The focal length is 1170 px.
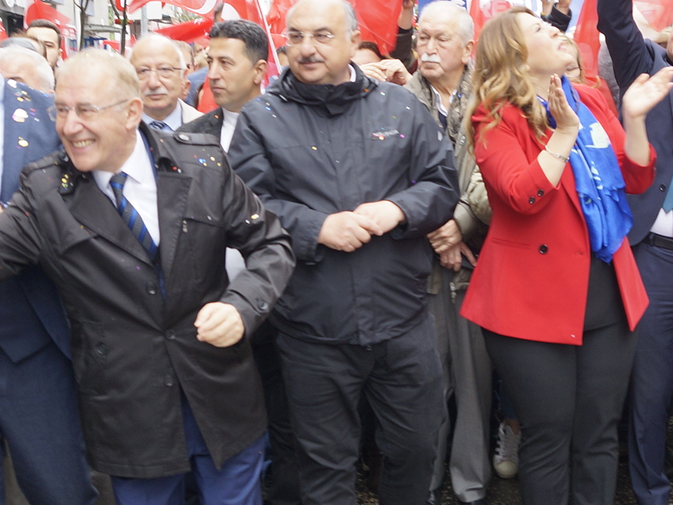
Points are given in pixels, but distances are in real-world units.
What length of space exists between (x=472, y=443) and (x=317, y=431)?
1.31 meters

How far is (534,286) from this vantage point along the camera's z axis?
423cm

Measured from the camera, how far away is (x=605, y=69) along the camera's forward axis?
5911 mm

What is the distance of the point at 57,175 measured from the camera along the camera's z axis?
3.64m

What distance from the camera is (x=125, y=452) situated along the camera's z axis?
365 cm

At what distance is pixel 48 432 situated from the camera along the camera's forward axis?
386cm

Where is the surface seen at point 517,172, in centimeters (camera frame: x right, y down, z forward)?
(64, -28, 406)

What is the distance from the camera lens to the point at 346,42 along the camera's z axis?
171 inches

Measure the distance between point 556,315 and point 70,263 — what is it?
1698 millimetres

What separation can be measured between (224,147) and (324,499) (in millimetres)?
1844

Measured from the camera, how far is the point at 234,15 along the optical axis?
10049 mm

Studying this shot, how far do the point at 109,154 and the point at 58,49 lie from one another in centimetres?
700

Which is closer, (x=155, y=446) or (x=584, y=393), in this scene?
(x=155, y=446)

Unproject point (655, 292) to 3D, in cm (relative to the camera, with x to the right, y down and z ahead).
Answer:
(134, 17, 482)

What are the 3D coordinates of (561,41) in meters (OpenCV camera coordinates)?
(0.82, -0.77, 4.20)

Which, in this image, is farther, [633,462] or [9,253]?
[633,462]

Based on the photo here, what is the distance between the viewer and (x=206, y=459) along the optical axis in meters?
3.73

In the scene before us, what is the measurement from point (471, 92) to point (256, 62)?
66.9 inches

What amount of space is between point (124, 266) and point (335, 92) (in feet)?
3.78

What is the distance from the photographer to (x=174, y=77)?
586 centimetres
